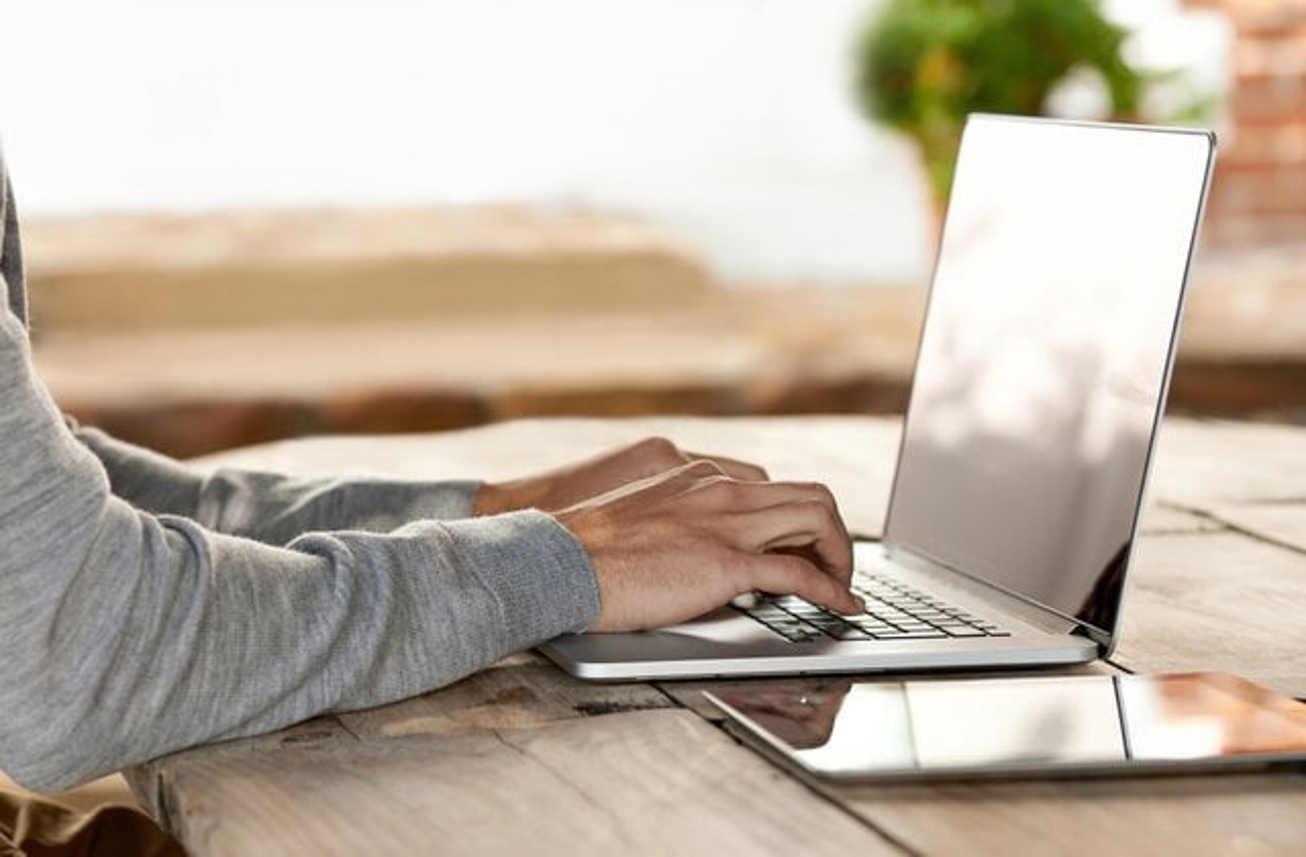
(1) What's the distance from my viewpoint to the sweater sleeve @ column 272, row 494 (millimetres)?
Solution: Looks like 1679 millimetres.
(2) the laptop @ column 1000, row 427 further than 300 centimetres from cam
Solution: No.
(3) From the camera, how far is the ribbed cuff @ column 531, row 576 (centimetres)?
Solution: About 140.0 centimetres from the camera.
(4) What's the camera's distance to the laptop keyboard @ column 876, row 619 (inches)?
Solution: Roughly 58.3 inches from the viewpoint.
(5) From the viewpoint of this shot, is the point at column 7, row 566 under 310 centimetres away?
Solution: Yes.
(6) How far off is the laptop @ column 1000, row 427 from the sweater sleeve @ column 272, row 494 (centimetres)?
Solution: 37.4 centimetres or so.
